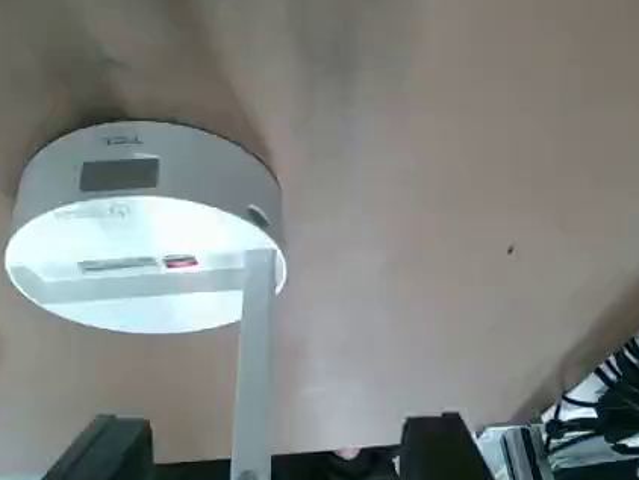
**does the spot at pixel 400,199 exceed 10 cm in distance from the camera
Answer yes or no.**
Yes.

**need distance the spot at pixel 539,205 to the spot at pixel 21,144
In cm, please.**
Approx. 24.2 cm.

**How far back from the spot at pixel 447,143 is the spot at pixel 539,205 along the optical axis? In cm, please.**
Approx. 4.6 cm.

**Say the depth of the spot at pixel 256,297. In cm, please.**
Approx. 23.2 cm.

**Estimate depth: the spot at pixel 21,144. In cm, please.**
Approx. 23.1 cm.

